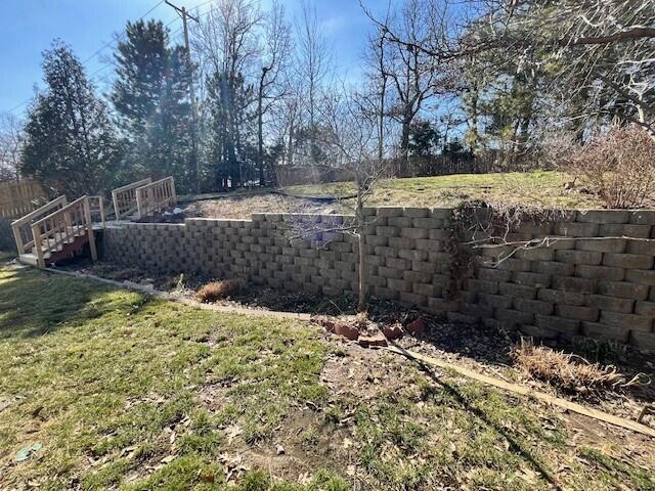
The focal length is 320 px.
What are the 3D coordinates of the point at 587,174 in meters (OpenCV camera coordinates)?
(2.86, -0.78, 3.51)

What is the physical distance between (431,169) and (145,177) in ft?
37.7

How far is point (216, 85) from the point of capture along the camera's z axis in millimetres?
14672

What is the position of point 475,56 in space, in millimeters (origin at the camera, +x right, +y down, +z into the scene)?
(1245, -1589, 2697)

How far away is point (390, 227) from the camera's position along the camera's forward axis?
4.09m

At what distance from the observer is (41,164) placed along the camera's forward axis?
40.3 feet

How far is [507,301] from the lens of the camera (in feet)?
11.0

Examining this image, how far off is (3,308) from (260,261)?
397cm

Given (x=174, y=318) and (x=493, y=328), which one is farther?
(x=174, y=318)

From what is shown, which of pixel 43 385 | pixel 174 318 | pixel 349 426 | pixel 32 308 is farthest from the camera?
pixel 32 308

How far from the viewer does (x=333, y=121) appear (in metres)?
3.60

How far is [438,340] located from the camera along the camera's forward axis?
3.35 meters

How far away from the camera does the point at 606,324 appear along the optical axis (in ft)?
9.42

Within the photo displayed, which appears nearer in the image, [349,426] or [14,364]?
[349,426]

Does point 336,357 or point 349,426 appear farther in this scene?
point 336,357

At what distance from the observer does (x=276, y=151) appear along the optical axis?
14.6 metres

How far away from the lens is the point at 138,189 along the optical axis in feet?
28.6

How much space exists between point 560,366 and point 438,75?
281cm

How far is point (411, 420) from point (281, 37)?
1667 cm

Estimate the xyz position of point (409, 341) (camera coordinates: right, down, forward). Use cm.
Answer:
(86, 100, 334)

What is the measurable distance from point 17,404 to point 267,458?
2.12 m

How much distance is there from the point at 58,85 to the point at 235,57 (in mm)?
6973

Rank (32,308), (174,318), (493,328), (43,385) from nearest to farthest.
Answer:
(43,385), (493,328), (174,318), (32,308)
